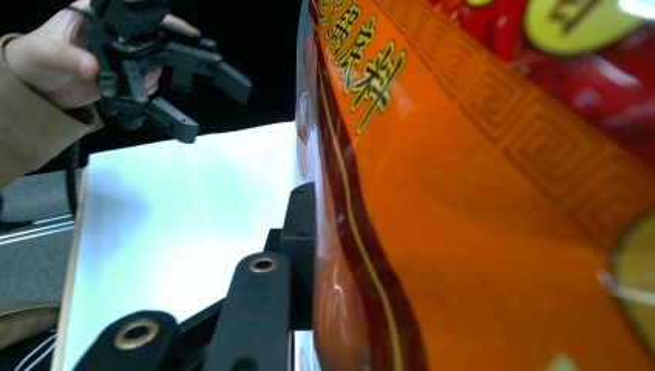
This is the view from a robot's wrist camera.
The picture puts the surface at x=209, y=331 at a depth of 7.2 cm.
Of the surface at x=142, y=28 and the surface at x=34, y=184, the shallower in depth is the surface at x=142, y=28.
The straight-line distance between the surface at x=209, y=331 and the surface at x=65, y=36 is 33.2 cm.
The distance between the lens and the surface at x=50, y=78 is 30.7 cm.
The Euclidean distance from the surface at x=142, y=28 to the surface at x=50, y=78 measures 9.8 cm.
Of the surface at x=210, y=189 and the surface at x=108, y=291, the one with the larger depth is the surface at x=210, y=189.
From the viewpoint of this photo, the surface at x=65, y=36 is 28.5 cm away.
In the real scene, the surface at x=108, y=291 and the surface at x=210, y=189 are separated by 17.0 cm, point to point.
